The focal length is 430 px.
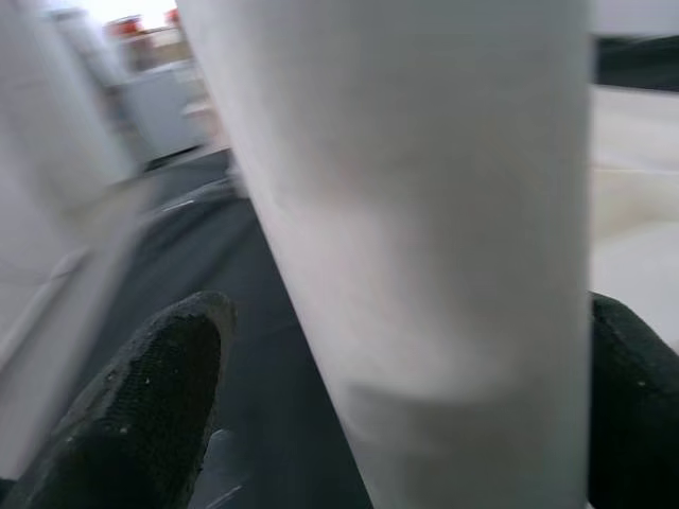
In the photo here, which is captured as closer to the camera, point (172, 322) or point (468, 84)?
point (468, 84)

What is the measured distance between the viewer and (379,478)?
0.078m

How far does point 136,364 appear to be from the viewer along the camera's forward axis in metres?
0.068

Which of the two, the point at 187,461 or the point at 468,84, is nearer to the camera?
the point at 468,84

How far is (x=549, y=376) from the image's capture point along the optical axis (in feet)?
0.202

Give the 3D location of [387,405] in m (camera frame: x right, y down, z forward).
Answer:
(0.007, 0.023, 0.066)

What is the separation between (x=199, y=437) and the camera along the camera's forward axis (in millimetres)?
75

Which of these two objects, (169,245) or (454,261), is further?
(169,245)

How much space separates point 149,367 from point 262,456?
163 mm

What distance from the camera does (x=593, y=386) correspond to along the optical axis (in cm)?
6.6

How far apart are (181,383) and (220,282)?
325 millimetres

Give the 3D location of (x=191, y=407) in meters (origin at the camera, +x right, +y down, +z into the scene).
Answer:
(-0.026, 0.026, 0.074)

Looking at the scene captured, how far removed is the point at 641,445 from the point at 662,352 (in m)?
0.014

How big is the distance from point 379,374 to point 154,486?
0.036 m

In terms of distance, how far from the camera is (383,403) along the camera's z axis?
2.64 inches

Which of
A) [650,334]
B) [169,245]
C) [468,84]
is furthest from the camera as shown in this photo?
[169,245]

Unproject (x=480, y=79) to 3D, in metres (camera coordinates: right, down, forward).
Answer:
(0.015, -0.019, 0.046)

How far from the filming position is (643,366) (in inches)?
2.44

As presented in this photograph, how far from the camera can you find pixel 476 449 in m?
0.063

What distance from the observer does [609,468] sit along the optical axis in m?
0.064

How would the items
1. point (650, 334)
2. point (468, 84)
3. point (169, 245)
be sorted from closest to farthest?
point (468, 84), point (650, 334), point (169, 245)

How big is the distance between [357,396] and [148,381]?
0.108 ft

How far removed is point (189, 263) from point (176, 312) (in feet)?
1.233
